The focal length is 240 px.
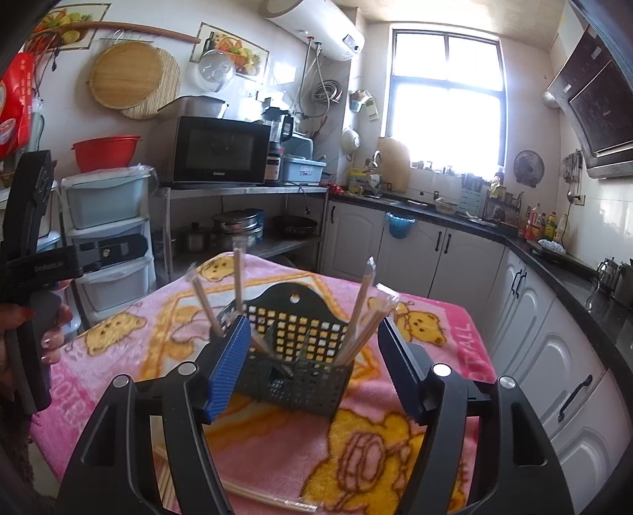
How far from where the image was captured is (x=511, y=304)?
839mm

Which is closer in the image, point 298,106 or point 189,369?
point 189,369

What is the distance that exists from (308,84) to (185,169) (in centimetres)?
143.9

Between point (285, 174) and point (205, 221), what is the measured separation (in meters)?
0.54

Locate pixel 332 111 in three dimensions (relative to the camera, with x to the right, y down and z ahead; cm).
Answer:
(15.6, -122.7, 173.4)

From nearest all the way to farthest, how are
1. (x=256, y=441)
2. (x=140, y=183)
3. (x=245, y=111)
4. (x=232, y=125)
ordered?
(x=256, y=441) < (x=140, y=183) < (x=232, y=125) < (x=245, y=111)

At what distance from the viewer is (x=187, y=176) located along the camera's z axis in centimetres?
77.1

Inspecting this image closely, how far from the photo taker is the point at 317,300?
30.8cm

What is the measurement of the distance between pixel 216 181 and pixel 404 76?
6.867 ft

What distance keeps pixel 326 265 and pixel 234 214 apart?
881 millimetres

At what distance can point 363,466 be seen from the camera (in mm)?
210

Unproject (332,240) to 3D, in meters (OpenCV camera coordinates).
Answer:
(0.135, -0.150, 1.773)

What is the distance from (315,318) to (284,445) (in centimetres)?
17.6

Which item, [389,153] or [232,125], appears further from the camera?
[389,153]

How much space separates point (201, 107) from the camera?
725 mm

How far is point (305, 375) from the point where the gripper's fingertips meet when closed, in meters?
0.16

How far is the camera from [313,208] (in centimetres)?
175.0

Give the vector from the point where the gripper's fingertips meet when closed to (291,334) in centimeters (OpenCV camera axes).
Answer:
(-3.3, 6.8, 20.3)

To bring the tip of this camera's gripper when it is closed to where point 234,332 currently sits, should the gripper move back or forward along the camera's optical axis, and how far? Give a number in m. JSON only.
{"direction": "back", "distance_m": 0.028}

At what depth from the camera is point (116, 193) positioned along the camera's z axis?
0.56m

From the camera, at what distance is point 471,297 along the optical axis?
131.5cm

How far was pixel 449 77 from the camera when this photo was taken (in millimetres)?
1484

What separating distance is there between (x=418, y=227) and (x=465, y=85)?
1.55 m

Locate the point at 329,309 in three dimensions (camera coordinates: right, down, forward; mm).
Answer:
(20, 63, 308)

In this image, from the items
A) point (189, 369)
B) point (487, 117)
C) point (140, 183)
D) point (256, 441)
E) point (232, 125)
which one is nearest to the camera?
point (189, 369)

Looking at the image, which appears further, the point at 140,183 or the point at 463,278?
the point at 463,278

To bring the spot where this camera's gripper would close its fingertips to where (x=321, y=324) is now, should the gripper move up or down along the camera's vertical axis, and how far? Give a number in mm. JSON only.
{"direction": "down", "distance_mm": 47}
